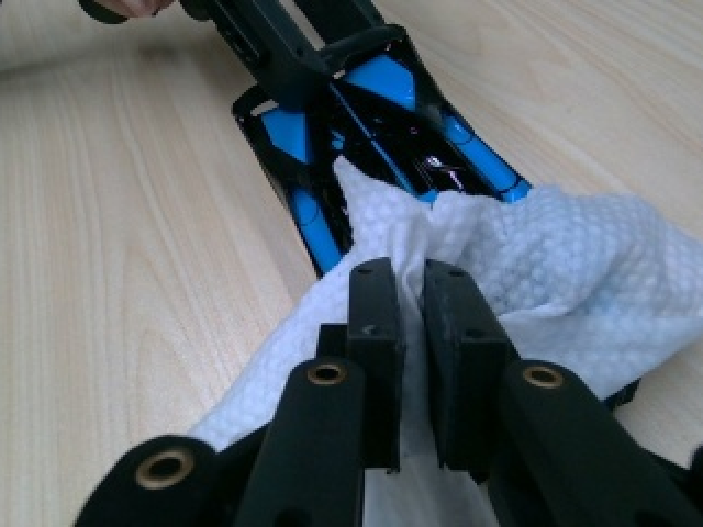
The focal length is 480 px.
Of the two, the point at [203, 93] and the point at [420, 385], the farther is the point at [203, 93].
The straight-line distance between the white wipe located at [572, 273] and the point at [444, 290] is 2.5 cm.
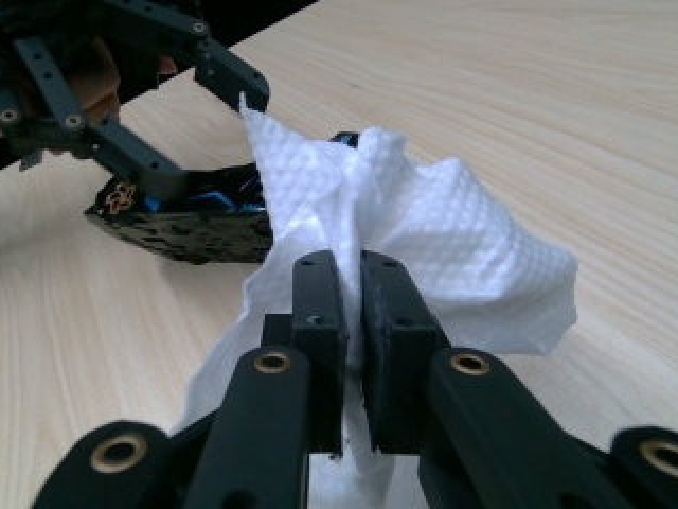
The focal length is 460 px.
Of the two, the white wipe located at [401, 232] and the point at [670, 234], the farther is the point at [670, 234].
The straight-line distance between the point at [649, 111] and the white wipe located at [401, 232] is 20.7 cm.
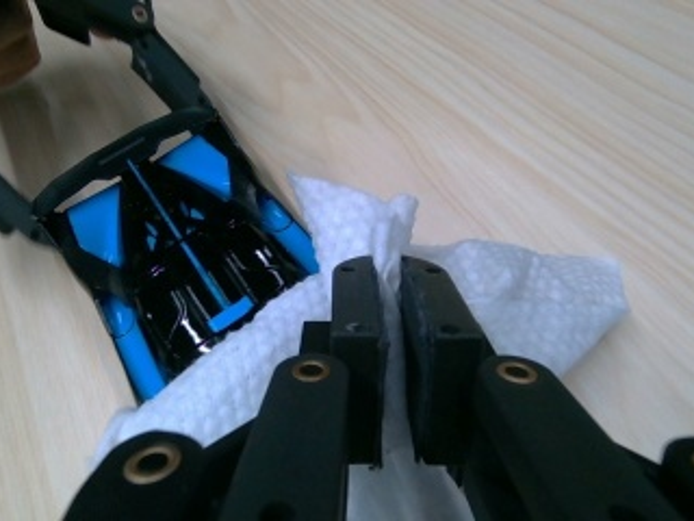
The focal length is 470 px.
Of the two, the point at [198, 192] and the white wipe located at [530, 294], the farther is the point at [198, 192].
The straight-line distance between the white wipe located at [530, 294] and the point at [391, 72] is 14.2 cm.
